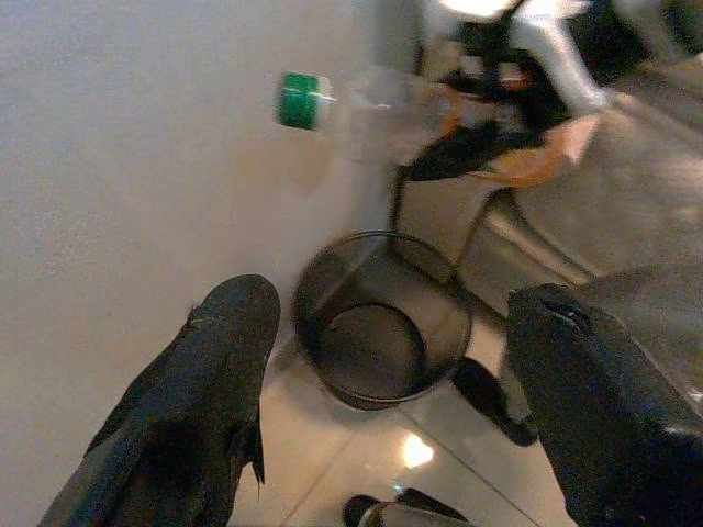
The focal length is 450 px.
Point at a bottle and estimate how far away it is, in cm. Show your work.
Pixel: (389, 112)
Edges: (278, 109), (457, 118)
Span in the image = √((457 − 278)² + (118 − 109)²) = 179 px
Real span ≈ 10.1 cm
Depth = focal length × real span / span in the image = 450 × 10.1 / 179 = 25.4 cm
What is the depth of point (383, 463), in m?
0.76
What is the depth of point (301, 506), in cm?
73.3
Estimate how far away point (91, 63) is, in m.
0.23
